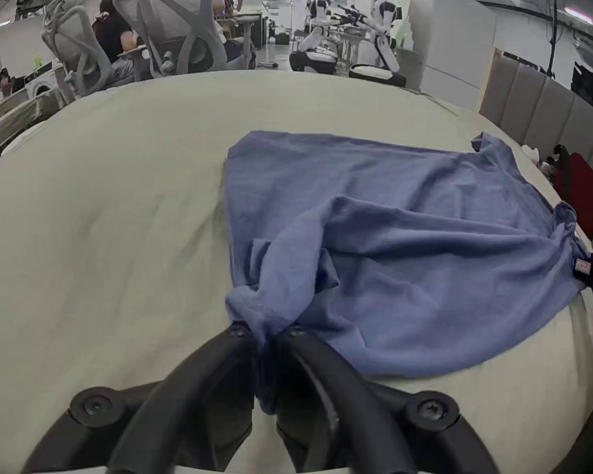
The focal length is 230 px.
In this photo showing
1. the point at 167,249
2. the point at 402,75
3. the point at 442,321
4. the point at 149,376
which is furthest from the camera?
the point at 402,75

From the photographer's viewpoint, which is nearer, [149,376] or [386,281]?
[149,376]

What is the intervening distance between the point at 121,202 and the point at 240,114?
0.853 ft

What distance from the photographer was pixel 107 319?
0.374 ft

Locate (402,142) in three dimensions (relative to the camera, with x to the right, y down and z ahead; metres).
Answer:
(0.186, -0.156, 0.343)

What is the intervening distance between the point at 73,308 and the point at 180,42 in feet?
3.71

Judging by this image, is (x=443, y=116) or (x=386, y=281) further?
(x=443, y=116)

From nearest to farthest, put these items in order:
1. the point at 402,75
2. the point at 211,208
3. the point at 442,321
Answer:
the point at 442,321
the point at 211,208
the point at 402,75

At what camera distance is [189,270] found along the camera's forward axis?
15.1 cm

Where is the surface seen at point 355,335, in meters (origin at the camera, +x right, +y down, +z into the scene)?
(0.036, 0.059, 0.127)

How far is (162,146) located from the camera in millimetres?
262

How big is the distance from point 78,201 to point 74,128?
39.9 cm

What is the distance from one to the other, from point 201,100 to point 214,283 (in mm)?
441

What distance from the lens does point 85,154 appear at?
245mm

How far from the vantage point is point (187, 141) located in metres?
0.27

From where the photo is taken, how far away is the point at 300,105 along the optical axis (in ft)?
1.32

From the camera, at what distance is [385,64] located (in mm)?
2188

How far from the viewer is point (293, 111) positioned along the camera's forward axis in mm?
378

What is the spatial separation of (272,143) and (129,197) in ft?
0.56

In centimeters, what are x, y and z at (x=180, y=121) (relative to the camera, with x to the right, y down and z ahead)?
(-19.5, -19.8, 32.1)

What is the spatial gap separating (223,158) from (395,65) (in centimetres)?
307.5

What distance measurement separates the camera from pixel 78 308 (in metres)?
0.11

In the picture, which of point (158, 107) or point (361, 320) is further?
point (158, 107)
